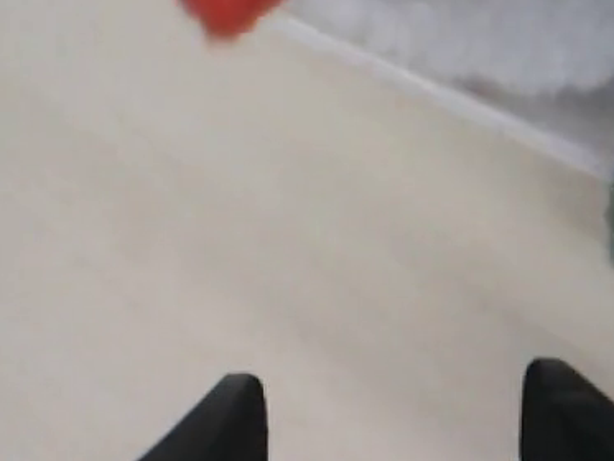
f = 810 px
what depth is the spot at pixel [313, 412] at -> 27.5 centimeters
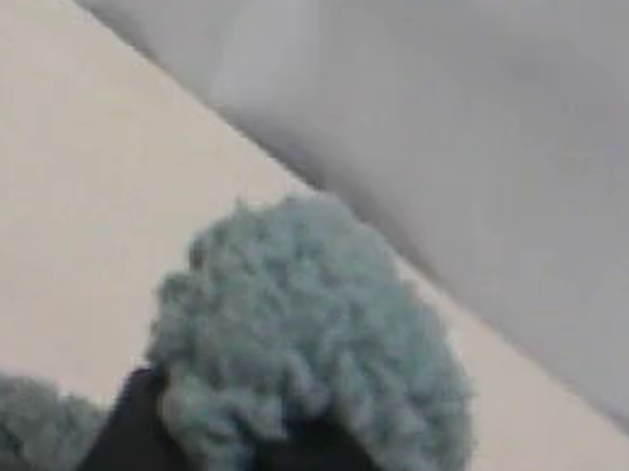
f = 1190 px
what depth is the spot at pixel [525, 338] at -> 50.8 centimeters
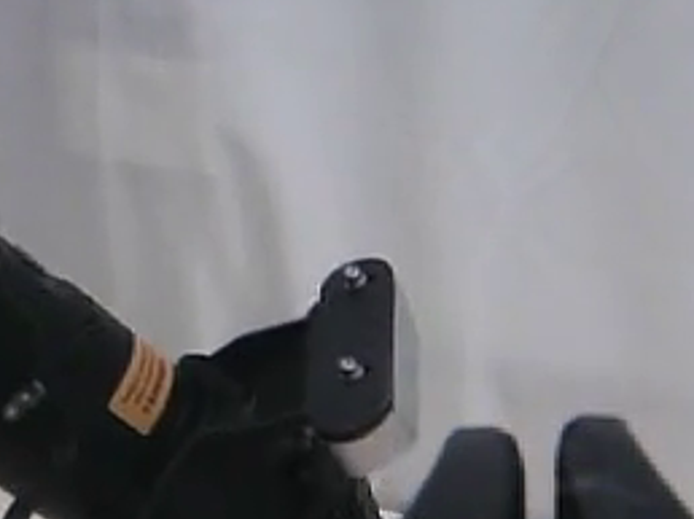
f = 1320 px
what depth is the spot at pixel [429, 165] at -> 80.6 centimeters
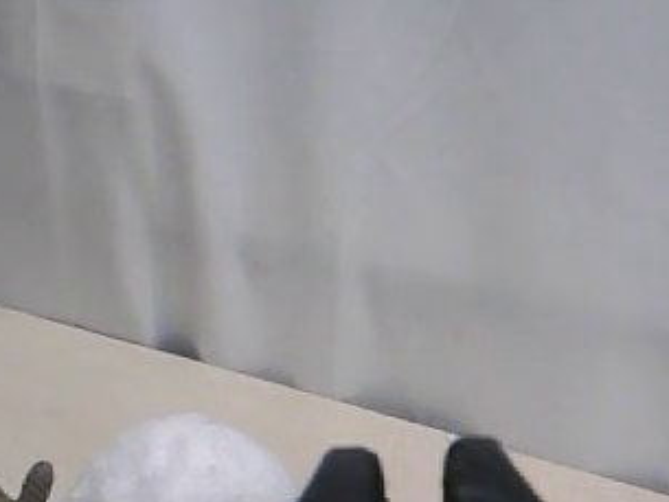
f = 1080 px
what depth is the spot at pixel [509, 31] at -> 70.6 centimeters
